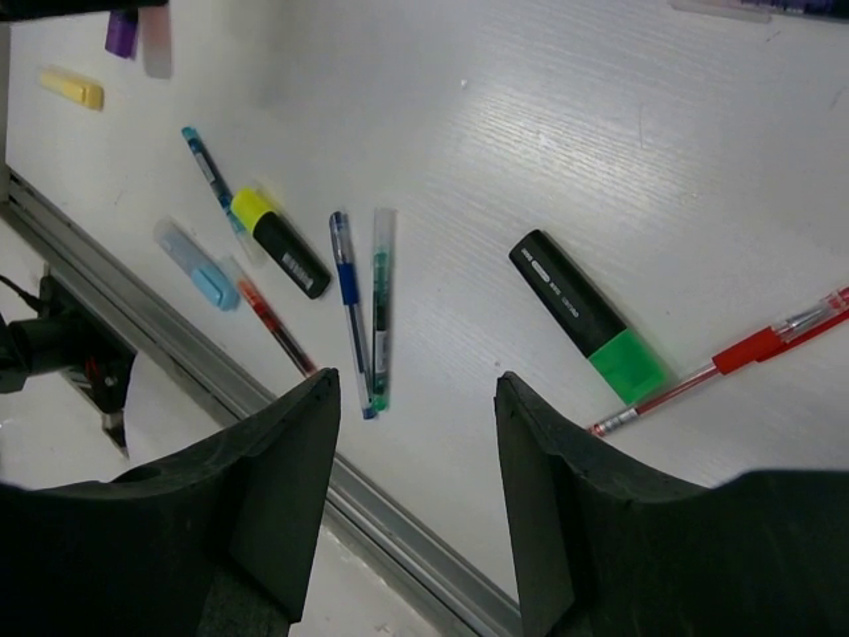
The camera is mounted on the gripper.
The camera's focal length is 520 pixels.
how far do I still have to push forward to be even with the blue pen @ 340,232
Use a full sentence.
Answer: Looking down the gripper's axis, the fingertips are behind the blue pen @ 340,232 by 7.9 inches.
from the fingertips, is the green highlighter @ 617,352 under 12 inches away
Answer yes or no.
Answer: yes
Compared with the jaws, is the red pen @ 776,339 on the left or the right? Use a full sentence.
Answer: Compared with the jaws, the red pen @ 776,339 is off to the right.
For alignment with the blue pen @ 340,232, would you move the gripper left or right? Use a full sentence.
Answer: With respect to the fingers, the blue pen @ 340,232 is located on the left.
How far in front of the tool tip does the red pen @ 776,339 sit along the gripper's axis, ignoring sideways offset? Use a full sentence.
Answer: Ignoring sideways offset, the red pen @ 776,339 is ahead of the fingertips along the approach axis by 2.5 inches.
